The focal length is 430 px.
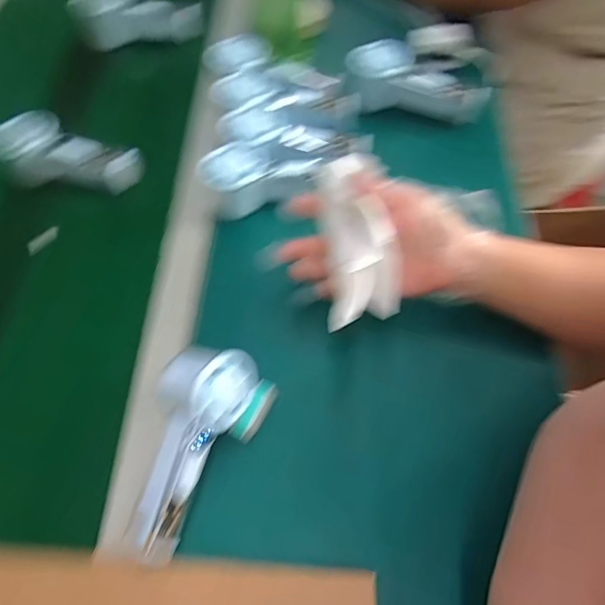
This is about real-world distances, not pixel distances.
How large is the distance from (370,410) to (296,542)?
129 millimetres

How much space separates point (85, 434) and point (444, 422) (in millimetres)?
467

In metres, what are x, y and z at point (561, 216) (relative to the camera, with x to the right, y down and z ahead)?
(0.498, -0.166, 0.838)

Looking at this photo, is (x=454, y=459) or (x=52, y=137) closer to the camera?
(x=454, y=459)

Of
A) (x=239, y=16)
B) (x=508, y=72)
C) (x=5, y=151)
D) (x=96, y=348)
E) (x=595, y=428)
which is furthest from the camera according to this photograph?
(x=239, y=16)

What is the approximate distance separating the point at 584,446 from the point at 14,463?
0.605 metres

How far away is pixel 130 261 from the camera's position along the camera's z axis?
2.006 ft

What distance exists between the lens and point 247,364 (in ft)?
1.185

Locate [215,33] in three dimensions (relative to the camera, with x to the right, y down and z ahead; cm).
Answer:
(-17.9, -55.8, 90.1)

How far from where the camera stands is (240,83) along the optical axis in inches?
19.39

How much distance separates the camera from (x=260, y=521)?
14.75 inches

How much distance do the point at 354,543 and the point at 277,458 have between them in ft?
0.315

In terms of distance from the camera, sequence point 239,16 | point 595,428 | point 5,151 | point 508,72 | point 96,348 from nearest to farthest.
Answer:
point 595,428 < point 5,151 < point 96,348 < point 508,72 < point 239,16

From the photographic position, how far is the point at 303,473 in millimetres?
396

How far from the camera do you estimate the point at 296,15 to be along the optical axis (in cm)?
66.4

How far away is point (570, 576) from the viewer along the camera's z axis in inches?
9.64

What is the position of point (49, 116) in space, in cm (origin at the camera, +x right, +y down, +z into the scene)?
(-29.5, -21.7, 50.7)

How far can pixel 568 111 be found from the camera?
716 millimetres

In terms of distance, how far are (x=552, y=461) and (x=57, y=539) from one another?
54.4 cm

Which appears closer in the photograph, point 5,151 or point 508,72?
point 5,151

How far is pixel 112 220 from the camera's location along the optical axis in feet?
1.928

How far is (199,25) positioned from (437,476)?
25.47 inches

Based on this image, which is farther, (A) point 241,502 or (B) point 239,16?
(B) point 239,16
